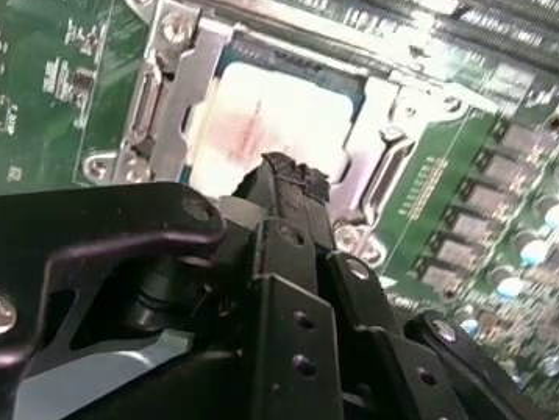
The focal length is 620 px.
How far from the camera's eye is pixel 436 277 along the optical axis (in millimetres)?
208

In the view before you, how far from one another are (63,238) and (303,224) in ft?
0.219

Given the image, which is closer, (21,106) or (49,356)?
(49,356)

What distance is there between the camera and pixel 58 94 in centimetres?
18.2

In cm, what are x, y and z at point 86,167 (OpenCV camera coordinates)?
(-6.1, -1.3, 19.3)

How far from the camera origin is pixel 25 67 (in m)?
0.179

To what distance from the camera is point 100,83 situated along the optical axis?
0.594 ft

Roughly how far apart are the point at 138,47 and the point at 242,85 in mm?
32

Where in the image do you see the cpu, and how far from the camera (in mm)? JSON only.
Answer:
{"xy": [267, 125], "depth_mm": 179}

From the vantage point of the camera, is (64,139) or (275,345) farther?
(64,139)

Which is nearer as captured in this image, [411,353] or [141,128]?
[411,353]

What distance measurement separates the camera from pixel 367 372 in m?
0.099

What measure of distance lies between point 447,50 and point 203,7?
2.69 inches

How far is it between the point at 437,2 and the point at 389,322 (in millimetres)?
98

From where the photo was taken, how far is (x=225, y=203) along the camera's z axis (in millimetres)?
129

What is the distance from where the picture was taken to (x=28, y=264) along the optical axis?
0.251 ft

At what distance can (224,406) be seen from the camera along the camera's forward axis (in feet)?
0.254

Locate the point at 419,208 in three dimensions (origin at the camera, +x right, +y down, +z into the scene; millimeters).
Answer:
(44, 0, 201)
